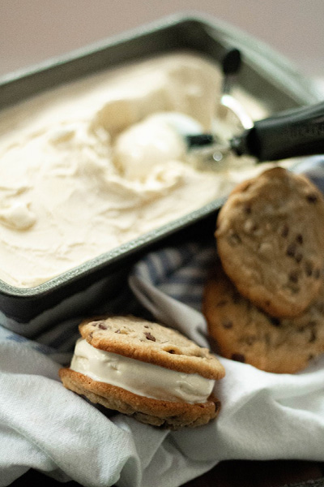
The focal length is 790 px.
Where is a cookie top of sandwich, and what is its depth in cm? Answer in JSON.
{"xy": [151, 345], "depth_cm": 37.9}
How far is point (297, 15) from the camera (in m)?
0.687
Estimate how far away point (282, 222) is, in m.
0.449
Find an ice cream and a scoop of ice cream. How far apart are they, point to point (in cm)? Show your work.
Ice cream: at (140, 376), depth ≈ 37.6 cm
Scoop of ice cream: at (153, 143), depth ≈ 51.4 cm
Offset across the image ≈ 12.8 cm
Depth offset = 51.4 - 37.6 = 13.8 cm
Distance = √(offset across the image² + depth offset²) = √(12.8² + 13.8²) = 18.8 cm
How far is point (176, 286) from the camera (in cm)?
46.2
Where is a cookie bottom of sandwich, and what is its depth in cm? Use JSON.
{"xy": [140, 403], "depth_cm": 37.5}
